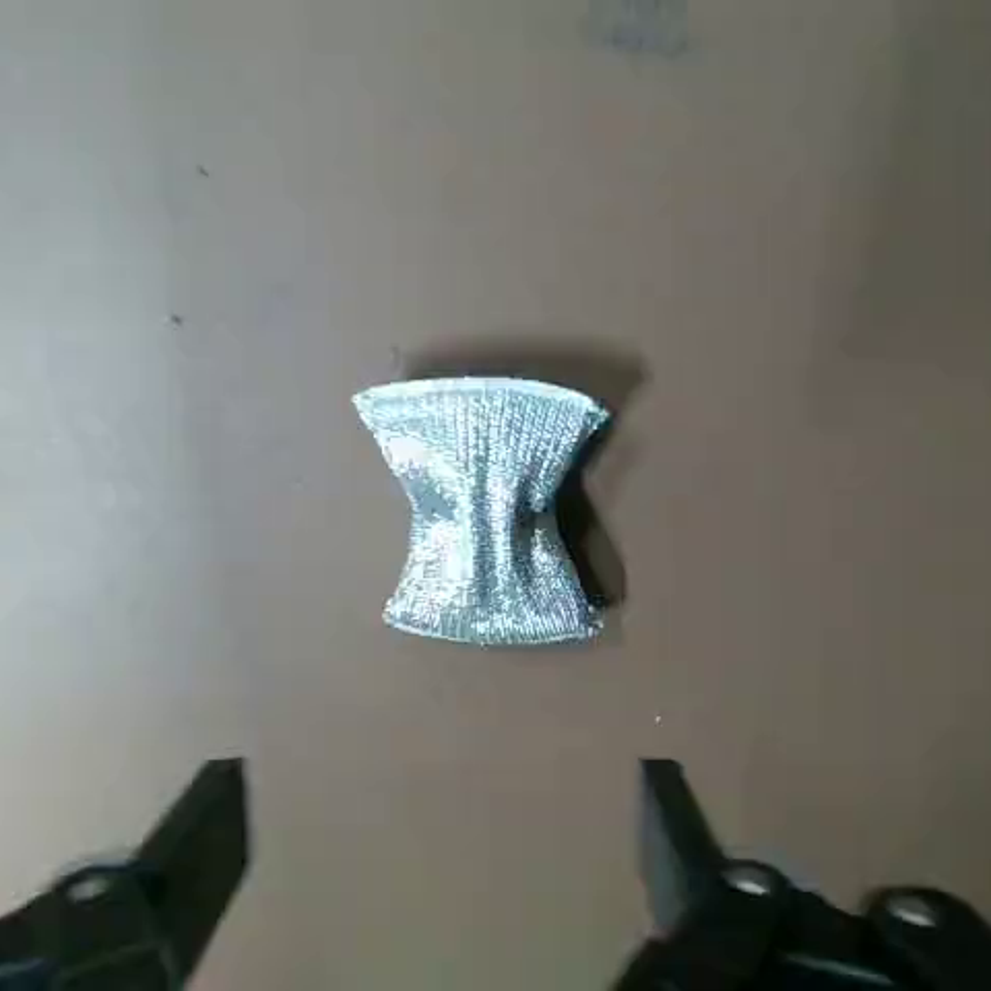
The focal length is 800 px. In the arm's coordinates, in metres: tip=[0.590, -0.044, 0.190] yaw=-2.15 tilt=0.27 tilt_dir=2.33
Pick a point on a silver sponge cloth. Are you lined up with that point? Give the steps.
Silver sponge cloth: at (484, 510)
Where the gripper would land: (497, 480)
Error right in the picture ~ -0.006 m
Error up in the picture ~ -0.013 m
Picture right, in the arm's axes = (cos(yaw), sin(yaw)) = (cos(-2.15), sin(-2.15)) = (-0.547, -0.837)
Picture up, in the arm's axes = (-sin(yaw), cos(yaw)) = (0.837, -0.547)
Move = error right * picture right + error up * picture up = -0.006 * (-0.547, -0.837) + (-0.013) * (0.837, -0.547) = (-0.008, 0.012) m
Goal = tip + move = (0.590, -0.044) + (-0.008, 0.012) = (0.582, -0.032) m
Distance to move = sqrt((-0.008)**2 + 0.012**2) = 0.014 m
Lined up (within 0.02 m)? 0.014 < 0.02, so yes
